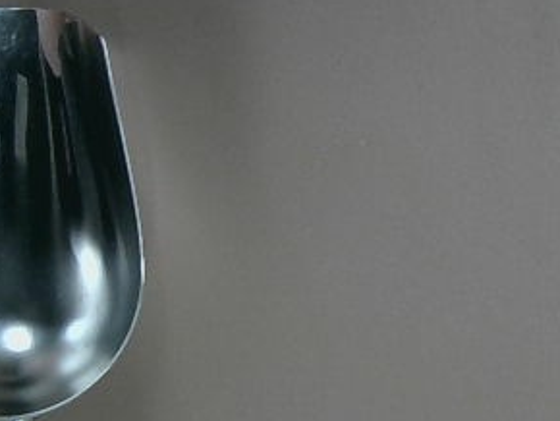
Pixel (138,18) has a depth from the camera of 13.8 inches.
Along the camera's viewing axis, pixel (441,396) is 14.3 inches out.
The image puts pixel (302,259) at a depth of 14.1 inches.
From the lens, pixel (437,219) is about 14.1 inches away.
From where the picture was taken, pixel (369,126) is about 13.9 inches away.
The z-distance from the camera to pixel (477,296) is 14.2 inches.
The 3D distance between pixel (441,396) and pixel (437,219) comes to 2.9 inches.
